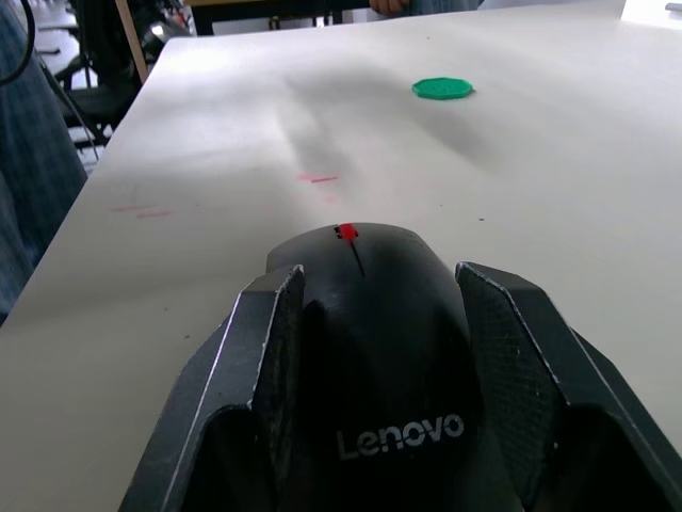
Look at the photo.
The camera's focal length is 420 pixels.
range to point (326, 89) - 34 centimeters
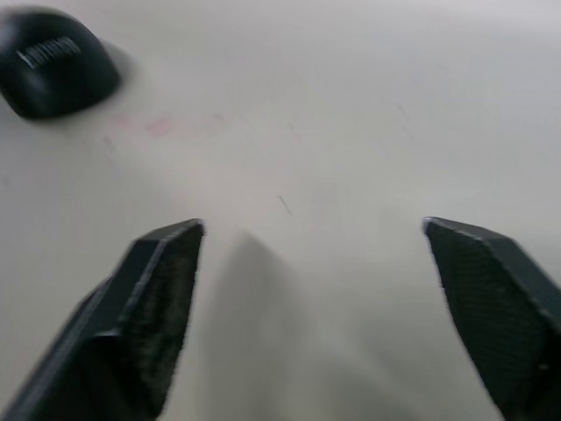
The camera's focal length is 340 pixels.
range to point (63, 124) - 20 centimeters
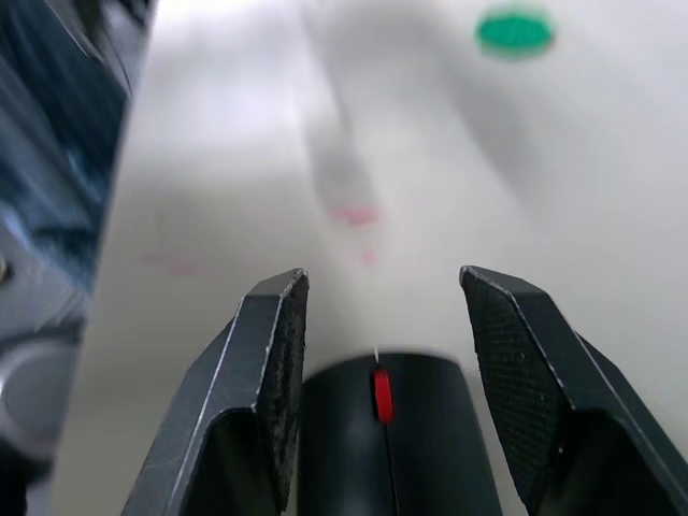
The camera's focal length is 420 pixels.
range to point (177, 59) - 31 centimeters
